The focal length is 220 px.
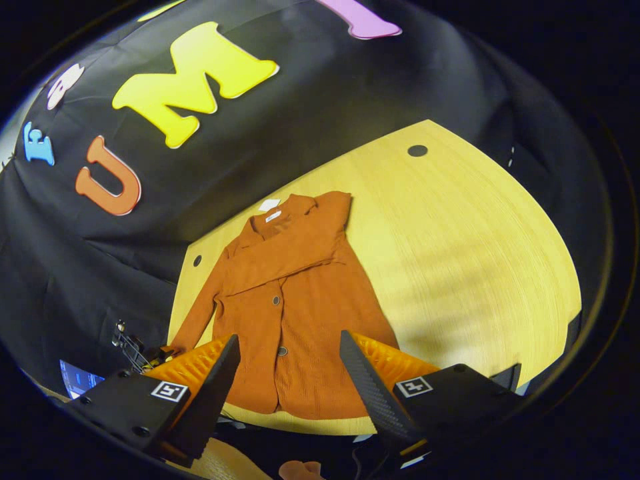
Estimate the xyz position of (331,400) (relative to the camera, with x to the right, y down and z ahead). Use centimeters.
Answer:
(3.1, 28.4, 24.7)

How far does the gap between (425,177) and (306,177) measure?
36.7cm

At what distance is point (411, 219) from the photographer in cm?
38.3

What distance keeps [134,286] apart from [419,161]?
1213 millimetres

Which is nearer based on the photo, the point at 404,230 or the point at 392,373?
the point at 392,373

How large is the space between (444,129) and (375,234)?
436 millimetres

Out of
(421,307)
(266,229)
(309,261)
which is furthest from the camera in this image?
(266,229)

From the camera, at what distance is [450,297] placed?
0.27 meters

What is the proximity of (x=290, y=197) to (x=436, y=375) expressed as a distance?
58.1 centimetres

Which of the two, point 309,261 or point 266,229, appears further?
point 266,229

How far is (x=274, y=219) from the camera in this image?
0.60 meters

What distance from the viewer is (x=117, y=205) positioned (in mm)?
495

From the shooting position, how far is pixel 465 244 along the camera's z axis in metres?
0.30

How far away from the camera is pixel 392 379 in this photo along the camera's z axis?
3.11 inches

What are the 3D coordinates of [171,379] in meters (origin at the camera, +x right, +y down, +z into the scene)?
(-0.068, 0.077, 0.063)

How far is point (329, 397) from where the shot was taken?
25.1 centimetres

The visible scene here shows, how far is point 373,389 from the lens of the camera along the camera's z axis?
7.6 cm

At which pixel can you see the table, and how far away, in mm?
(461, 253), 293 mm
